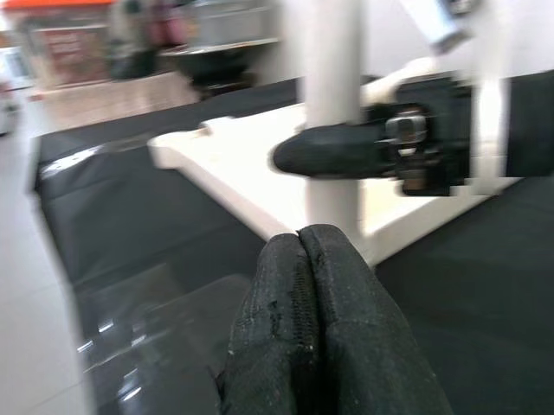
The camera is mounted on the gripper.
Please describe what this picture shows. A dark gripper is seen close up over a black-covered surface, with a pale flat piece, white upright posts and another black gripper-like device beyond it, and storage containers blurred in the background.
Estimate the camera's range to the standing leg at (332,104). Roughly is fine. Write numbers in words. Sixteen centimetres.
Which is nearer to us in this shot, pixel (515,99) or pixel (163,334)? Pixel (515,99).
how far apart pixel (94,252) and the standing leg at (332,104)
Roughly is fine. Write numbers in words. Twenty-five centimetres.
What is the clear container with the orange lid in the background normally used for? It is normally used for storing items and keeping them together.
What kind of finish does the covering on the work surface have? Plain black with shiny reflections
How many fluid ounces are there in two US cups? There are 16 US fluid ounces in two US cups.
